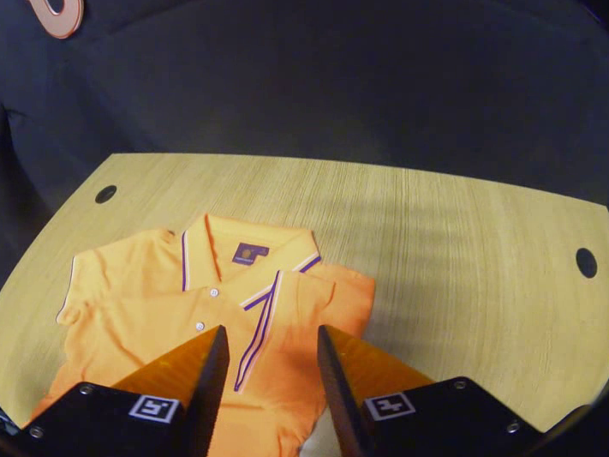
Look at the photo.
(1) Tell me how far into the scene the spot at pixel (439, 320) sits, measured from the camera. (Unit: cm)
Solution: 23.1cm
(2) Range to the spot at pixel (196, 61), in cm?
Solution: 28.2cm
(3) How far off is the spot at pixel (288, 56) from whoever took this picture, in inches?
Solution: 10.1in
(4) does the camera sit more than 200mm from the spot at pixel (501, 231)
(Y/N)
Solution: Y
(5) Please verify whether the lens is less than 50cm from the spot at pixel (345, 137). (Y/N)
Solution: Y
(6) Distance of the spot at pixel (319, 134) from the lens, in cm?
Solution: 36.2cm
